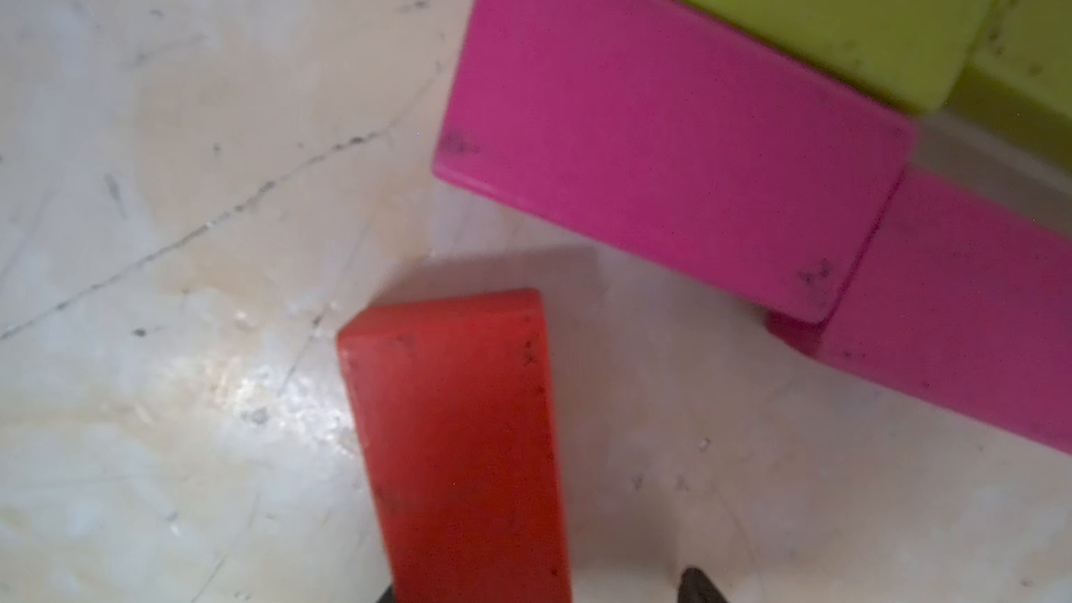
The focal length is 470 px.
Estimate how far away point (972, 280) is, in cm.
7.2
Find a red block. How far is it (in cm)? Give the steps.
Location: (462, 472)
Edges: (371, 491), (559, 469)
Span in the image = √((559 − 371)² + (491 − 469)²) = 189 px
True span ≈ 3.0 cm
Depth = focal length × true span / span in the image = 470 × 3.0 / 189 = 7.5 cm
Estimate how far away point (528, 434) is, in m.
0.073
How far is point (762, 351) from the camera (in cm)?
8.9
